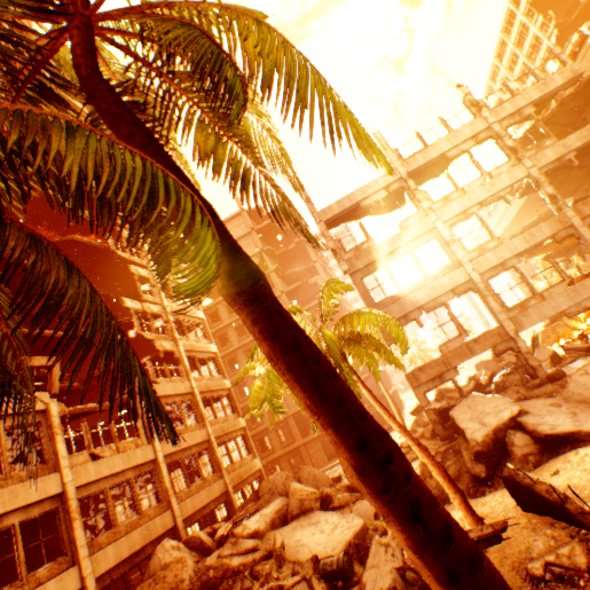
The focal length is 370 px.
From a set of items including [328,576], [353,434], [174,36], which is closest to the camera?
[353,434]

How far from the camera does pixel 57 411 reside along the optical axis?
15.2 meters

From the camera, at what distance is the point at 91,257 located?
2744 cm

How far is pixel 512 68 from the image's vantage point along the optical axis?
57.5 meters

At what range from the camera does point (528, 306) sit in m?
15.5

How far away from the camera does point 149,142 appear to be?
10.4 feet

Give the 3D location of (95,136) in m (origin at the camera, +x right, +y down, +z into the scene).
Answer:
(-1.25, -1.01, 2.34)

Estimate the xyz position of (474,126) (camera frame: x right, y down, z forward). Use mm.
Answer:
(9165, -8600, 17399)

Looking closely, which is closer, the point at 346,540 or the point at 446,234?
the point at 346,540

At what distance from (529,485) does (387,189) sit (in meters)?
14.0

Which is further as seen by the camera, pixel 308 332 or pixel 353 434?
pixel 308 332

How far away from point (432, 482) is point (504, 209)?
48.6 metres

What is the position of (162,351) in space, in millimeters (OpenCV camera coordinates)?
(-8094, 3326, 23652)

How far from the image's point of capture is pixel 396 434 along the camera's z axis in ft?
112

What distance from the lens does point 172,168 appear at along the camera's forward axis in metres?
3.00

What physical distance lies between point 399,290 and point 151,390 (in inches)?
602

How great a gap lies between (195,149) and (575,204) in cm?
1729

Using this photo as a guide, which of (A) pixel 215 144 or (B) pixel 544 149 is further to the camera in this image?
(B) pixel 544 149

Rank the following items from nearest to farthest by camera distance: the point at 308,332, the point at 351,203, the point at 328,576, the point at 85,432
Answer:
the point at 328,576 → the point at 308,332 → the point at 85,432 → the point at 351,203

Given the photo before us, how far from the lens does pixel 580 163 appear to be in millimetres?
18595

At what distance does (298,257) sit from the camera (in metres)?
51.9

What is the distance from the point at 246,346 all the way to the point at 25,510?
31.1m

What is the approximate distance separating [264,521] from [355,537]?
14.0 ft
